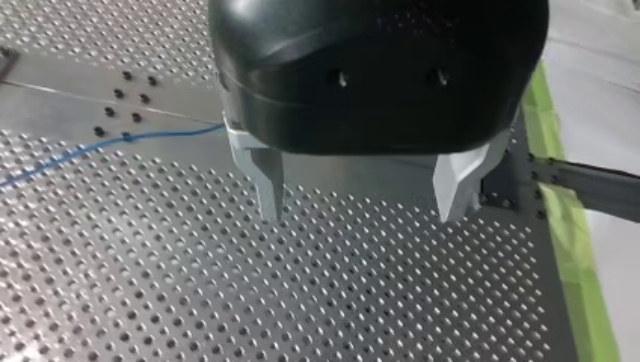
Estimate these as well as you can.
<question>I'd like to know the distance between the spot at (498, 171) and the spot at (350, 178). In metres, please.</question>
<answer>About 0.199m apart.</answer>
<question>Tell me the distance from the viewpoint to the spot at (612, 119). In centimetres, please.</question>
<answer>70.2cm, roughly.</answer>
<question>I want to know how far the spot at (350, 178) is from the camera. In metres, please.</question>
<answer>About 0.544m from the camera.</answer>
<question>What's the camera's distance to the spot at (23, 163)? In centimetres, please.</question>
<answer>That's 47.2cm.</answer>
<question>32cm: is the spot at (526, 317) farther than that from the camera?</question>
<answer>Yes</answer>
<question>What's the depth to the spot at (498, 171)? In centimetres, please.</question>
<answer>Close to 59.2cm.</answer>
